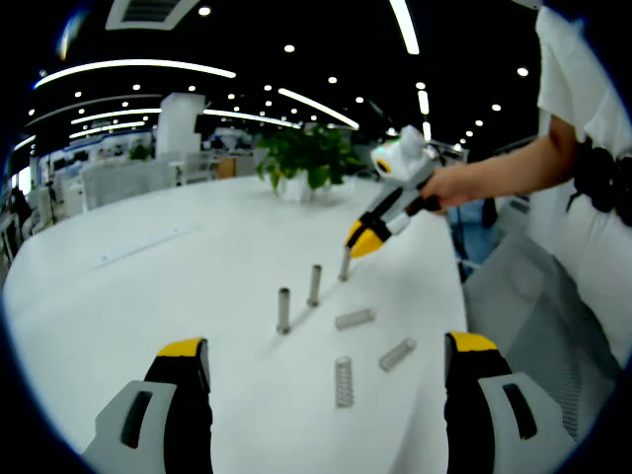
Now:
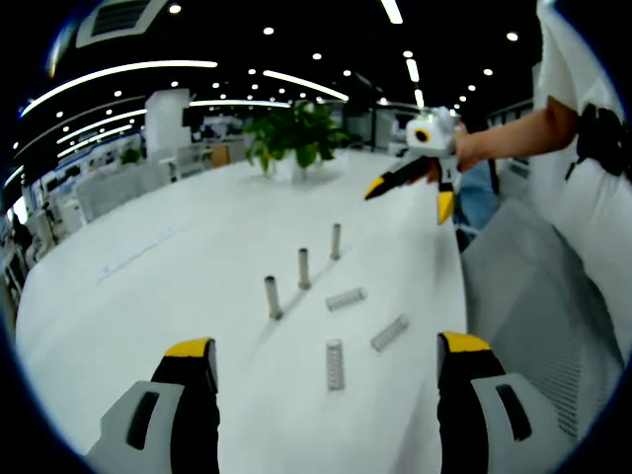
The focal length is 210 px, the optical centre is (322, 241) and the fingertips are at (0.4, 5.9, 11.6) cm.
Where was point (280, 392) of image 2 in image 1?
[287, 406]
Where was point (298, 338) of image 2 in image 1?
[306, 353]
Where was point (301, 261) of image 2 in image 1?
[314, 277]
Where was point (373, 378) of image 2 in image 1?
[381, 397]
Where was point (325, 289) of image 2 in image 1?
[334, 308]
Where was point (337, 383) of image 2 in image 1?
[345, 400]
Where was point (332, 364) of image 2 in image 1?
[340, 382]
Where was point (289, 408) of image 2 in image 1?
[296, 422]
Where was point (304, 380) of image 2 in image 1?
[312, 395]
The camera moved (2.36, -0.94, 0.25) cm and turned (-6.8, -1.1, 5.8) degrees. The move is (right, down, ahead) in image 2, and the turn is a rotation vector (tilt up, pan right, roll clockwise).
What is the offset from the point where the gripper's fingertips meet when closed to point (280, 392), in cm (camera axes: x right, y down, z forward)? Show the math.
Match in image 1: (287, 406)
Lens distortion: too large to triangulate
Depth by eye ≈ 15.0 cm
Right of the camera ≈ -3.8 cm
Down from the camera ≈ 13.5 cm
From the fingertips = (right, down, depth) − fingertips = (-3.8, 13.5, 15.0) − (0.4, 5.9, 11.6) = (-4.2, 7.6, 3.4) cm
Between the fingers? no
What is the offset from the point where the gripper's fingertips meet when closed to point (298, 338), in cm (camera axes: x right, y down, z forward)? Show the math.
Match in image 1: (306, 353)
Lens distortion: too large to triangulate
Depth by eye ≈ 20.5 cm
Right of the camera ≈ -2.6 cm
Down from the camera ≈ 10.2 cm
From the fingertips = (right, down, depth) − fingertips = (-2.6, 10.2, 20.5) − (0.4, 5.9, 11.6) = (-3.0, 4.3, 8.9) cm
Between the fingers? no
